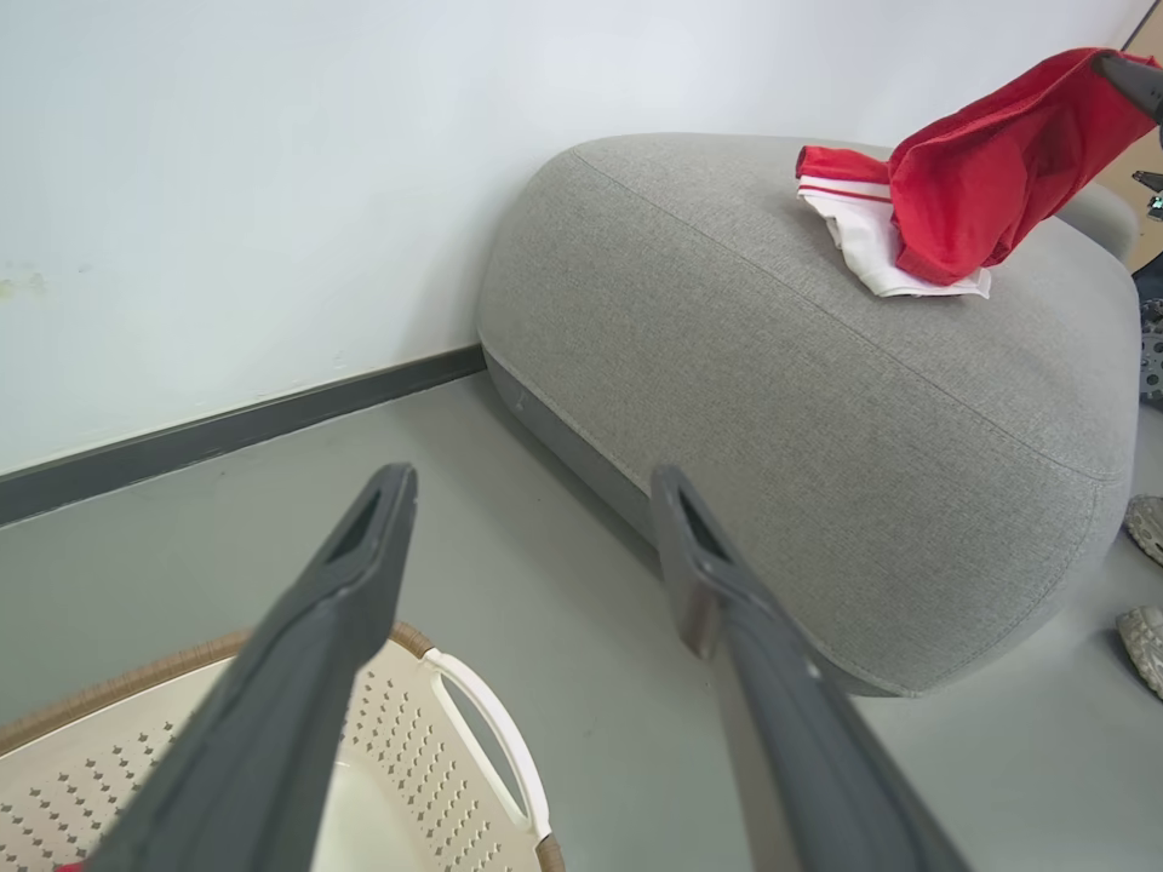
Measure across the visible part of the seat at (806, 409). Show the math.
Real span: about 53.6 cm
Edge pixels: (477, 308), (1125, 508)
Apparent span = sqrt((1125 - 477)^2 + (508 - 308)^2) = 678 px
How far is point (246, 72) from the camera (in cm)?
36.7
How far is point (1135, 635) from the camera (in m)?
0.697
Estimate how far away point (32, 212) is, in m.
0.338
